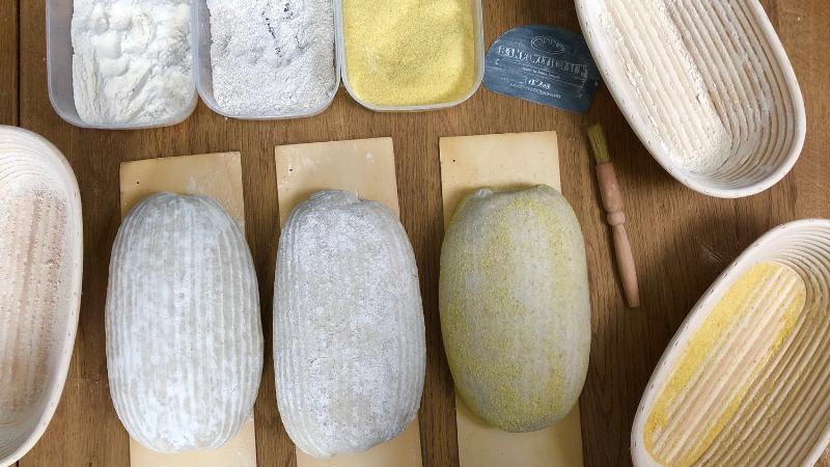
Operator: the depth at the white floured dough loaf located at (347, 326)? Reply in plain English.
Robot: Close to 34.1 inches.
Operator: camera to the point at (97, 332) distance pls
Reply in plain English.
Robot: 36.7 inches or so.
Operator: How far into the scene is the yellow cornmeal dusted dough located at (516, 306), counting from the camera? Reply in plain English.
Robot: 34.3 inches.
